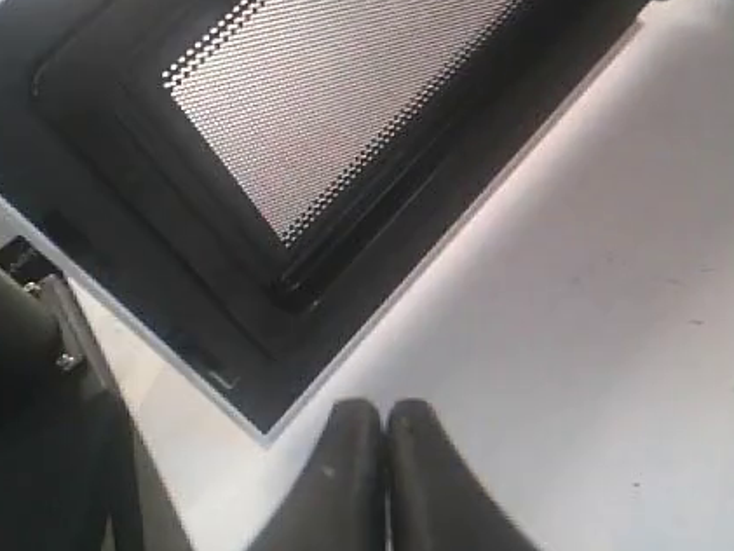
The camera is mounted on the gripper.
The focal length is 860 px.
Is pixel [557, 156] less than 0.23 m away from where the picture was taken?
no
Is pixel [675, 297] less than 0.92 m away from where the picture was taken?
yes
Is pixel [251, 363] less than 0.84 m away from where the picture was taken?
yes
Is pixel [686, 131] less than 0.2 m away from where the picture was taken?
no
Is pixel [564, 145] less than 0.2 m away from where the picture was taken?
no
